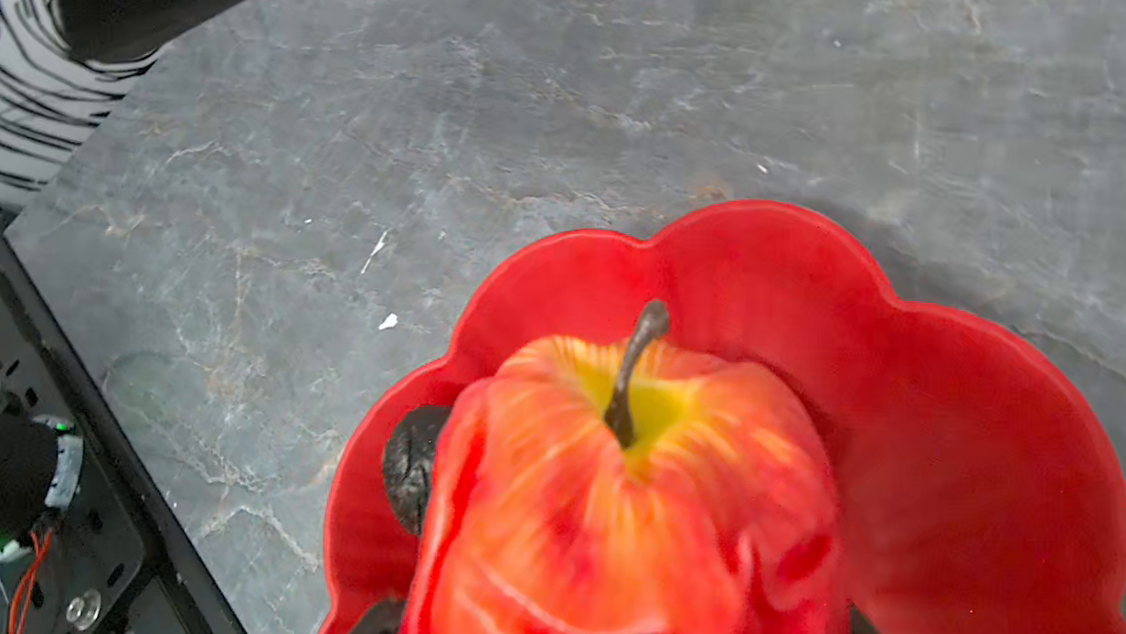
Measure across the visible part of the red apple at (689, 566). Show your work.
Real size ≈ 5.0 cm
Opposite edges: (417, 566), (842, 566)
Size in the image = 842 − 417 = 425 px
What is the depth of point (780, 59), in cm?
30.4
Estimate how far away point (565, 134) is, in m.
0.328
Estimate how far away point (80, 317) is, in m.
0.399
